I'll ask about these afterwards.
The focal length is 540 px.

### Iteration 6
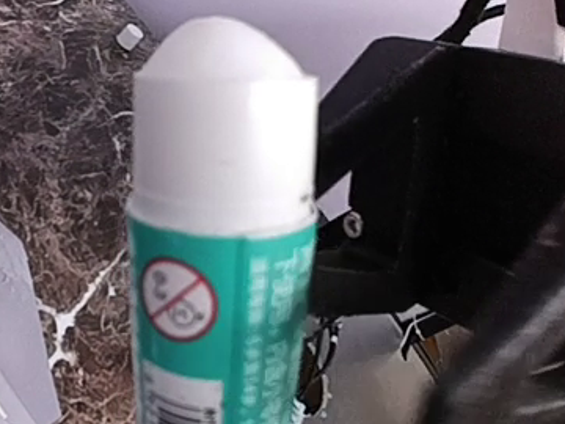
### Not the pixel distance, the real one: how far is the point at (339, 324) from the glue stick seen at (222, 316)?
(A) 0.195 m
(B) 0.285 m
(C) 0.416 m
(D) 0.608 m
(D) 0.608 m


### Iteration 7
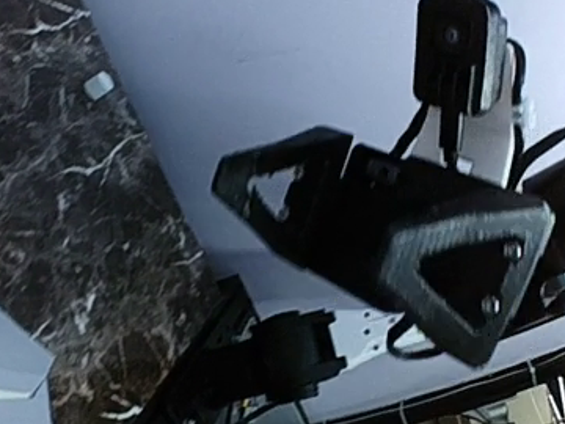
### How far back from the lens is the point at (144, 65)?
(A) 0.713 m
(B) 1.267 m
(A) 0.713 m

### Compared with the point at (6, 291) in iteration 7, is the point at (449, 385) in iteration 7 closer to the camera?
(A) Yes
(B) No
(B) No


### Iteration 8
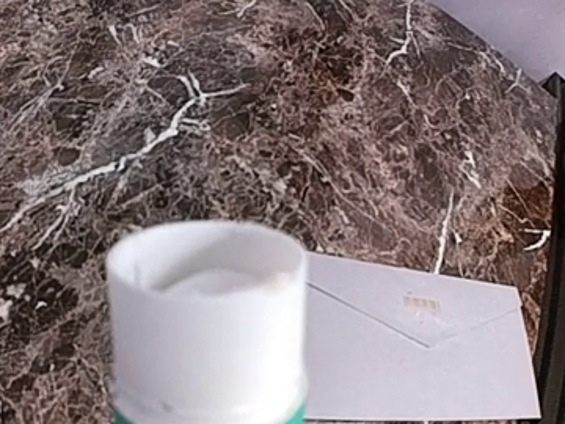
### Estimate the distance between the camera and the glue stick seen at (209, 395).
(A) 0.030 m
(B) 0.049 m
(B) 0.049 m

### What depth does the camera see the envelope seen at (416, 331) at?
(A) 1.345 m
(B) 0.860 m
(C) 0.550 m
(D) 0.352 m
(D) 0.352 m

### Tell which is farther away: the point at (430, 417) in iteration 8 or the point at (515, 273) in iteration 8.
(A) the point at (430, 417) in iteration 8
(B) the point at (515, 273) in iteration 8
(B) the point at (515, 273) in iteration 8

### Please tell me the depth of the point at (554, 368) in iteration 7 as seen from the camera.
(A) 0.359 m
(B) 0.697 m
(B) 0.697 m

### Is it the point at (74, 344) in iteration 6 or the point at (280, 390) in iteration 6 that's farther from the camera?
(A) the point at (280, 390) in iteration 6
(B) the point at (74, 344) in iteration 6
(B) the point at (74, 344) in iteration 6

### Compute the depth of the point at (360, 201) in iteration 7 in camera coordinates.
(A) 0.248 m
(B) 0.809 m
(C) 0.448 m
(A) 0.248 m

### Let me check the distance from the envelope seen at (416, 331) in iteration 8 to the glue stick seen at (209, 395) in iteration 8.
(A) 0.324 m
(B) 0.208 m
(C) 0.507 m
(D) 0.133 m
(A) 0.324 m

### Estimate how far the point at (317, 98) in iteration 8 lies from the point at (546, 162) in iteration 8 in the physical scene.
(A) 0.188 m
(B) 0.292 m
(B) 0.292 m

